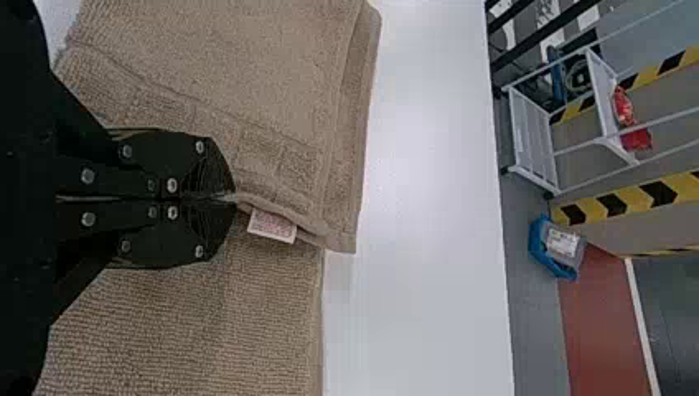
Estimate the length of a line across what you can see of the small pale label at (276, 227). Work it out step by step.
Real size: about 2.8 cm
Edges: (249, 220), (295, 232)
Size in the image = sqrt((295 - 249)^2 + (232 - 220)^2) = 48 px
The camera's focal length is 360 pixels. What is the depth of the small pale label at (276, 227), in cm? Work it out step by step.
Depth = focal length * real size / size in the image = 360 * 2.8 / 48 = 21.0 cm
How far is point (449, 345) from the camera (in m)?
0.278
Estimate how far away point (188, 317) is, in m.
0.187
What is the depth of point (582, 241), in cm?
178.2
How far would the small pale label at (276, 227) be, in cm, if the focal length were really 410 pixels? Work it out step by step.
Depth = focal length * real size / size in the image = 410 * 2.8 / 48 = 23.9 cm
